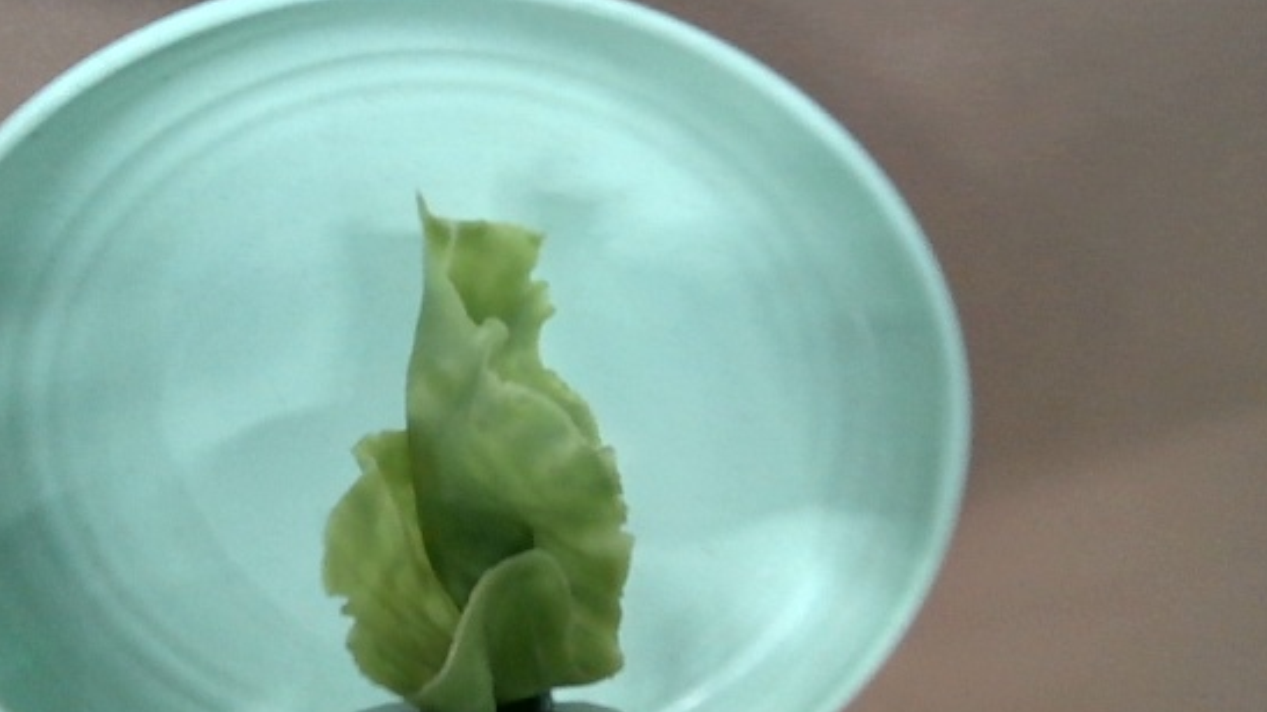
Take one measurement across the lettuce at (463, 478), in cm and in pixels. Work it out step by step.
True size ~ 4.1 cm
Endpoints: (355, 449), (624, 521)
Apparent size = sqrt((624 - 355)**2 + (521 - 449)**2) = 278 px
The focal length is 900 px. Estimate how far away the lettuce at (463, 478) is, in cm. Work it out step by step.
Depth = focal length * true size / apparent size = 900 * 4.1 / 278 = 13.3 cm
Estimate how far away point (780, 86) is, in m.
0.142
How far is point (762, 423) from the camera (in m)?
0.185
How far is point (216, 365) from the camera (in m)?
0.177
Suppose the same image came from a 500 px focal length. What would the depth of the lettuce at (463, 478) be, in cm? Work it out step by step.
Depth = focal length * true size / apparent size = 500 * 4.1 / 278 = 7.4 cm
